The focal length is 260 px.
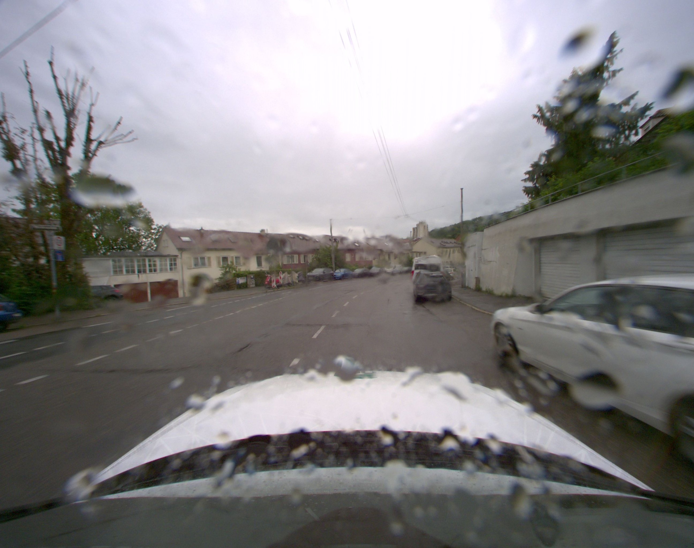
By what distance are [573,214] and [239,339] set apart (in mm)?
10715

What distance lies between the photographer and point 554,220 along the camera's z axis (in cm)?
944

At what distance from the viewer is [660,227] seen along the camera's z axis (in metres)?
6.50

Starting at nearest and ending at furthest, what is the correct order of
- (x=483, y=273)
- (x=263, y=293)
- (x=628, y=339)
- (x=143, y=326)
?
(x=628, y=339) → (x=143, y=326) → (x=483, y=273) → (x=263, y=293)

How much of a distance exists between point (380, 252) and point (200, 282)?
37754 millimetres

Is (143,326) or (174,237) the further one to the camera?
(174,237)

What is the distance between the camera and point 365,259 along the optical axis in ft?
185

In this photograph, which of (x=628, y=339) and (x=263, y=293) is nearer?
(x=628, y=339)

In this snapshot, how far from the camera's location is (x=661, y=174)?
598 centimetres

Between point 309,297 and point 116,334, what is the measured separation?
964cm

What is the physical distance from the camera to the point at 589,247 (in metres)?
8.44

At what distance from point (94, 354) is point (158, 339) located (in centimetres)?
114

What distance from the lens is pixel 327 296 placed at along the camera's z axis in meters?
15.7

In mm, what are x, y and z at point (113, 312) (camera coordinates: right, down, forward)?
(-10966, 1806, 11971)

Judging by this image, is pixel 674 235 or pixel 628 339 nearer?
pixel 628 339

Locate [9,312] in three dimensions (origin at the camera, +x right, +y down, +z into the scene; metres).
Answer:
(-11.61, 1.33, 8.80)

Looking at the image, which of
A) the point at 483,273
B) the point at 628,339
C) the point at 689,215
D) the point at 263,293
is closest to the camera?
the point at 628,339

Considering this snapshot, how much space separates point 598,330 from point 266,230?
45.7m

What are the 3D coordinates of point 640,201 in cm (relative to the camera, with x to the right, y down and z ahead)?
(709, -171, 639)

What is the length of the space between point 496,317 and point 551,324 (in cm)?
129

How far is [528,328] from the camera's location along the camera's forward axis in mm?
3697

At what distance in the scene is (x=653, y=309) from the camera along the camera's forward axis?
2364 mm

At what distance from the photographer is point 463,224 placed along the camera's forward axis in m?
30.0
